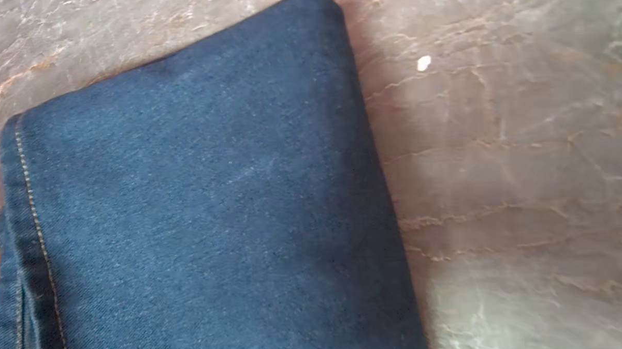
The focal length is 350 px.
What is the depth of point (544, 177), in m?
0.15
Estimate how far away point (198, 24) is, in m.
0.23
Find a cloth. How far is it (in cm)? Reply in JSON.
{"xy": [199, 239], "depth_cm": 16.3}
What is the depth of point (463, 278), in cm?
16.0
